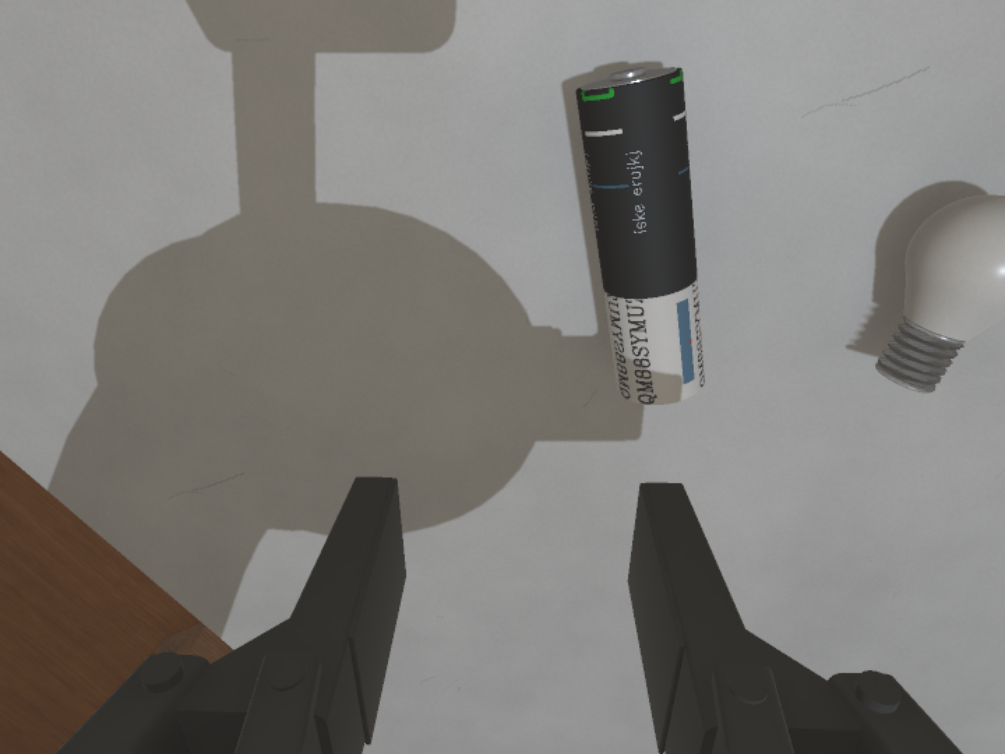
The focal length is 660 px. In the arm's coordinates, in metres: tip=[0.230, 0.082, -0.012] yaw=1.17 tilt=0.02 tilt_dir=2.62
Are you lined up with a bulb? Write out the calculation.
Bulb: pixel (948, 289)
Going straight down, the gripper lands at: (519, 377)
Error right in the picture ≈ 0.089 m
Error up in the picture ≈ 0.033 m
Picture right, in the arm's axes = (cos(yaw), sin(yaw)) = (cos(1.17), sin(1.17)) = (0.390, 0.921)
Picture up, in the arm's axes = (-sin(yaw), cos(yaw)) = (-0.921, 0.390)
Move = error right · picture right + error up · picture up = 0.089 · (0.390, 0.921) + 0.033 · (-0.921, 0.390) = (0.004, 0.095) m
New position = tip + move = (0.230, 0.082) + (0.004, 0.095) = (0.234, 0.177) m
Length of the move = √(0.004² + 0.095²) = 0.095 m
Lined up (within 0.02 m)? 0.095 ≥ 0.02, so no
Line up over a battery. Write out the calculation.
Battery: pixel (645, 231)
Going straight down, the gripper lands at: (519, 377)
Error right in the picture ≈ 0.025 m
Error up in the picture ≈ 0.044 m
Picture right, in the arm's axes = (cos(yaw), sin(yaw)) = (cos(1.17), sin(1.17)) = (0.390, 0.921)
Picture up, in the arm's axes = (-sin(yaw), cos(yaw)) = (-0.921, 0.390)
Move = error right · picture right + error up · picture up = 0.025 · (0.390, 0.921) + 0.044 · (-0.921, 0.390) = (-0.031, 0.040) m
New position = tip + move = (0.230, 0.082) + (-0.031, 0.040) = (0.199, 0.122) m
Length of the move = √((-0.031)² + 0.040²) = 0.051 m
Lined up already (within 0.02 m)? 0.051 ≥ 0.02, so no
